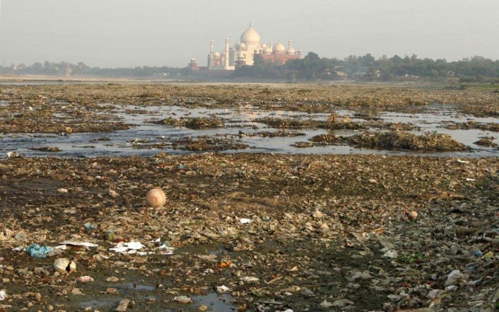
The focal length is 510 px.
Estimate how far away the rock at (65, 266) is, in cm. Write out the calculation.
Endpoints: (53, 265), (76, 265)
Real size ≈ 28.5 cm
Size in pixels = 76 - 53 = 23 px
Depth = focal length * real size / size in pixels = 510 * 28.5 / 23 = 632.0 cm
